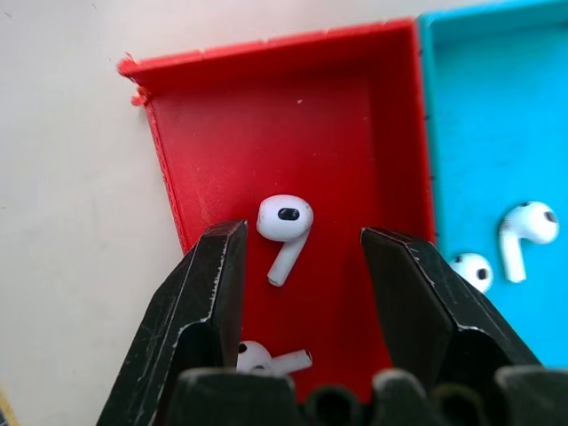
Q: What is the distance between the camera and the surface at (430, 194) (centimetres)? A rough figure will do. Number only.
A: 9
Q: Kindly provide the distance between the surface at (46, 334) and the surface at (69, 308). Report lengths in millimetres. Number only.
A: 12
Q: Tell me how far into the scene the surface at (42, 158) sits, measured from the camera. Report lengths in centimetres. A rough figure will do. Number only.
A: 11
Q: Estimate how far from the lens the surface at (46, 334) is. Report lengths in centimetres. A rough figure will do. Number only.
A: 12
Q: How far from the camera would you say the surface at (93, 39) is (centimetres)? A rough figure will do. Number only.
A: 10
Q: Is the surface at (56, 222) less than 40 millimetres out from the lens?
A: No.
